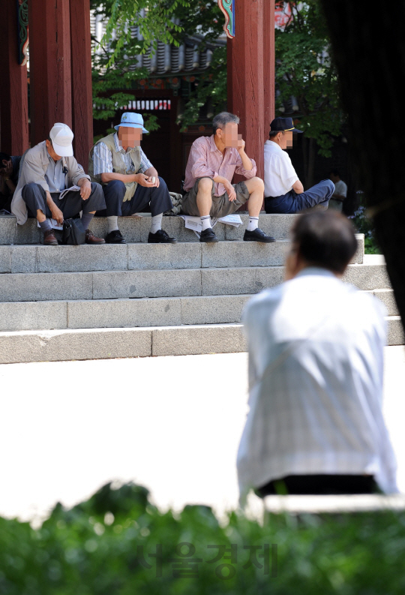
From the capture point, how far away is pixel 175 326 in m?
15.1

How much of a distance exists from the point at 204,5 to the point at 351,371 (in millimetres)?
25806

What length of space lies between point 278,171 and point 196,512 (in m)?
14.3

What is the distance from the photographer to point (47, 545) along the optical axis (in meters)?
3.95

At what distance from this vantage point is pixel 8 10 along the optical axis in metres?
23.9

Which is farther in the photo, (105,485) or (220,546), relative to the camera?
(105,485)

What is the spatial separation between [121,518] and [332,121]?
2619 centimetres

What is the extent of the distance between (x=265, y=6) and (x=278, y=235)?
380 centimetres

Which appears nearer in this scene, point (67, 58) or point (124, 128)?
point (124, 128)

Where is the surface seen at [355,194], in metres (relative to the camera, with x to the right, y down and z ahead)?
(3.48, -2.34, 34.00)

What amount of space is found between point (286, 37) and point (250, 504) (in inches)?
998

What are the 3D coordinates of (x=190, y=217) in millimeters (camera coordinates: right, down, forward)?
(-132, -904, 16953)

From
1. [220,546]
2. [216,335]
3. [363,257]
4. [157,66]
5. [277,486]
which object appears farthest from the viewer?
[157,66]

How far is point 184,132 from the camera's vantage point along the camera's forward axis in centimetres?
3387

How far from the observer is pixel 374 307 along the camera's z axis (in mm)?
4805

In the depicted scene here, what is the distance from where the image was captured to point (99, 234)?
54.9 feet

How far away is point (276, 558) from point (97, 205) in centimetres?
1245

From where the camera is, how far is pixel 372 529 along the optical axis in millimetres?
3963

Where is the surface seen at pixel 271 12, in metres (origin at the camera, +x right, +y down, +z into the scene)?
(0.94, -3.89, 20.36)

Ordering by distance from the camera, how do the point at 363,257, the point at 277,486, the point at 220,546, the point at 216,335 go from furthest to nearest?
the point at 363,257 > the point at 216,335 > the point at 277,486 > the point at 220,546

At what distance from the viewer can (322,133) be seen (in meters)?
31.5

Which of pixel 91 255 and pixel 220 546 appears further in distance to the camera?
pixel 91 255

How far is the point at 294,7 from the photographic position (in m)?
31.2
